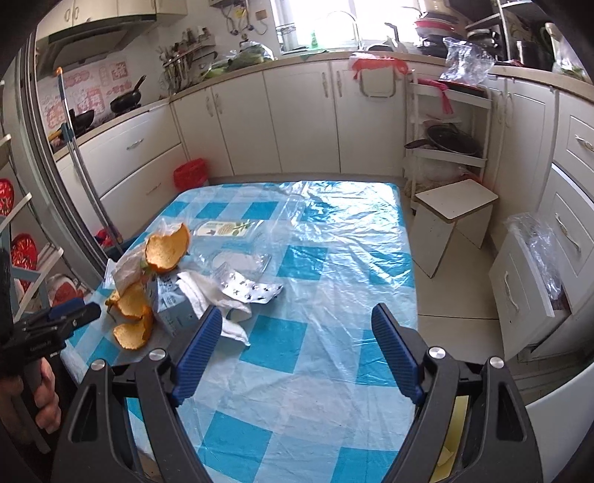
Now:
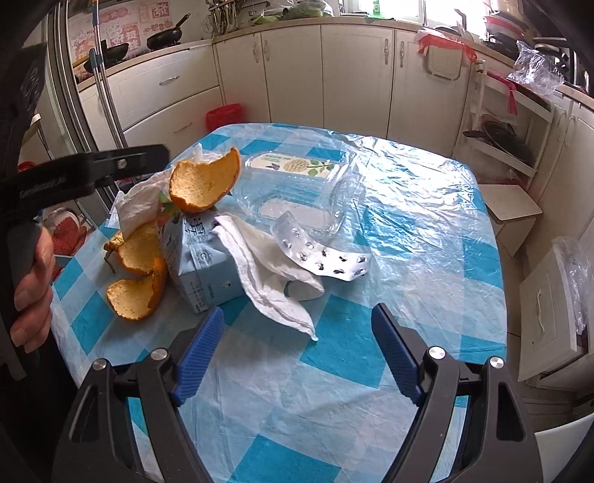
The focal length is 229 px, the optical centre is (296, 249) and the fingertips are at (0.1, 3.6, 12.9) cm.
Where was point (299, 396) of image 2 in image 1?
[240, 382]
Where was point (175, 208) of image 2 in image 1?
[152, 271]
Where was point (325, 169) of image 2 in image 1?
[244, 229]
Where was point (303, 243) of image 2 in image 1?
[237, 283]
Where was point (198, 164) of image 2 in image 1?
[163, 236]
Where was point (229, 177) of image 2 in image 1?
[184, 244]
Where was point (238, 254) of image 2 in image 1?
[192, 296]
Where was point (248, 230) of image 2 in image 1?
[201, 279]
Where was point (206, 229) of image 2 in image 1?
[173, 283]
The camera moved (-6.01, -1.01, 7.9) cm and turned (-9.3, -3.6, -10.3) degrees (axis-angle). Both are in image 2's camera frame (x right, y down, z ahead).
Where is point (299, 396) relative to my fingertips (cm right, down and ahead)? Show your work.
Same point in image 1: (240, 382)
Lens distortion: significant, but it mostly cancels in the depth
With the camera's turn undone = (240, 382) rotated by (9.3, 3.6, 10.3) degrees = (241, 325)
Disparity in y = 325 - 396 = -71 px
Pixels from centre = 325 - 249 = 76 px
Depth = (focal length * move down - pixels from centre * move ahead) / disparity = (229 * (-1.01) - 76 * 7.9) / (-71) = (-231.29 - 600.4) / (-71) = -831.69 / (-71) = 11.7 cm
Right of the camera ≈ 0.1 cm
Down from the camera ≈ 8.8 cm
From the fingertips = (right, down, depth) - fingertips = (0.1, 8.8, 11.7) - (0.1, 3.6, 12.9) = (0.0, 5.2, -1.2) cm
Would closing now pinch that exact spot? no
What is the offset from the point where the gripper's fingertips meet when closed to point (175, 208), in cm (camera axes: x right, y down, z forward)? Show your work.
Same point in image 1: (152, 271)
Lens distortion: too large to triangulate
Depth ≈ 18.3 cm
Right of the camera ≈ -10.9 cm
Down from the camera ≈ -3.6 cm
From the fingertips = (right, down, depth) - fingertips = (-10.9, -3.6, 18.3) - (0.1, 3.6, 12.9) = (-11.0, -7.2, 5.4) cm
Would closing now pinch that exact spot? no
